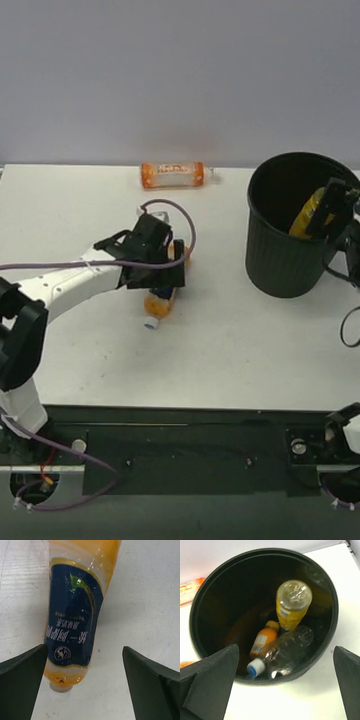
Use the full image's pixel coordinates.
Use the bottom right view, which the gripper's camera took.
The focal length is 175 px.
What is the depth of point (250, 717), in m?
0.456
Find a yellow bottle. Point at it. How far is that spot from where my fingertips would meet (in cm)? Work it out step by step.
Where the fingertips would meet: pixel (285, 648), depth ≈ 14.9 cm
Yellow bottle: pixel (292, 607), depth ≈ 33.0 cm
Ahead = object depth - fingertip depth = 33.0 - 14.9 = 18.1 cm
Right of the fingertips ≈ 0.9 cm
Down from the fingertips ≈ -5.5 cm
Straight-line distance = √(ahead² + right² + down²) = √(18.1² + 0.9² + (-5.5)²) = 18.9 cm
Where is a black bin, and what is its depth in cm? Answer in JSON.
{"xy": [197, 609], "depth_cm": 28.8}
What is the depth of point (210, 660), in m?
0.103
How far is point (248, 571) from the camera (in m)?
0.346
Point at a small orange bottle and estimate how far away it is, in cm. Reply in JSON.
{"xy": [262, 639], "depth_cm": 42.6}
